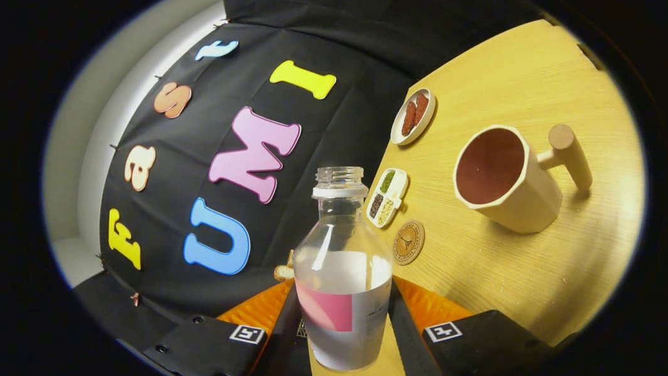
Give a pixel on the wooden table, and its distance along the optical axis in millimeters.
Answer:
(506, 275), 142 millimeters

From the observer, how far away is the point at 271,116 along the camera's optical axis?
0.77 meters

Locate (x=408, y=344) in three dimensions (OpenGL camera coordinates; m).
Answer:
(0.031, -0.078, -0.060)

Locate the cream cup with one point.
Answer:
[509,180]

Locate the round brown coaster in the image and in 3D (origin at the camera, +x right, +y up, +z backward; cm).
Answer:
(408, 243), at (12.6, -10.8, -32.4)

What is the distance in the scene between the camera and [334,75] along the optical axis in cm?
82.1

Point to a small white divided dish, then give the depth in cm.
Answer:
[387, 197], 45.4 cm

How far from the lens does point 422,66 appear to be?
0.79m

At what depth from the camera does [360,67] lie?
0.84 m

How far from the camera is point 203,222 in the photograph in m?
0.69

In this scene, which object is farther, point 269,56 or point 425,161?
point 269,56

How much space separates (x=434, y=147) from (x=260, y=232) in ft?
2.10

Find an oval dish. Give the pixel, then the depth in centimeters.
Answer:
(413, 116), 54.1 centimeters

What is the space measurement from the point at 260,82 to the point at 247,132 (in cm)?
29.2

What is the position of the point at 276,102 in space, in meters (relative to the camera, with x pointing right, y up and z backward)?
(-0.245, 0.409, -0.774)

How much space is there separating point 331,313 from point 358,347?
4.6 cm

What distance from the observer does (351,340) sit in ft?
0.31

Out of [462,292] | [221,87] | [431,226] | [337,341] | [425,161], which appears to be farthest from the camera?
[221,87]

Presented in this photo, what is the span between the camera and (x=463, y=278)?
0.637 feet

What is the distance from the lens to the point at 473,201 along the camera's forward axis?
137 mm

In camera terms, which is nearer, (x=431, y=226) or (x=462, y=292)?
(x=462, y=292)

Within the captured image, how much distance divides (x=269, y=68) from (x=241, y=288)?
3.624 feet
